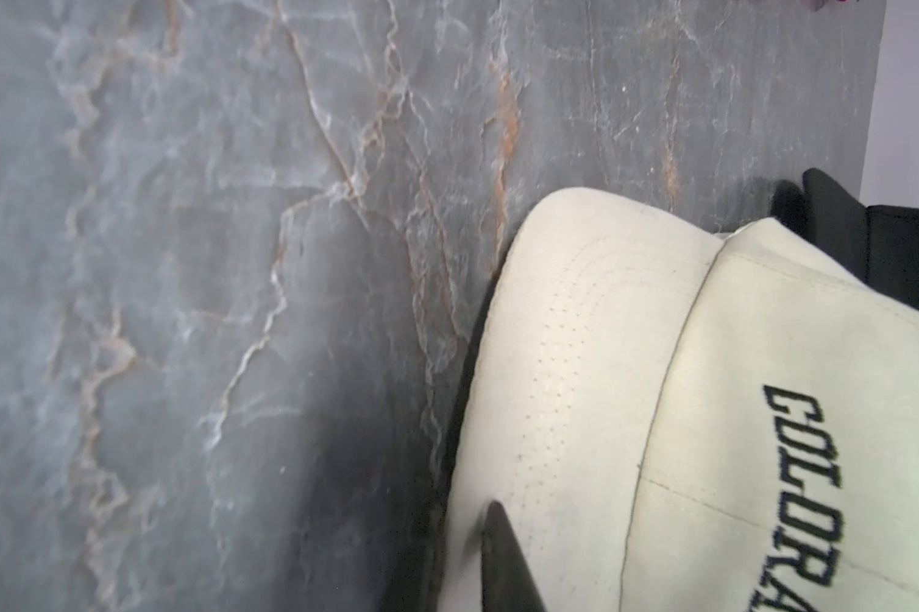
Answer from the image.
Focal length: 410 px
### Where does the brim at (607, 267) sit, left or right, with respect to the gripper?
right

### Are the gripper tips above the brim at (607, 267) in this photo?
no

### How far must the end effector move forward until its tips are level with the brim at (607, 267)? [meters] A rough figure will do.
0.06

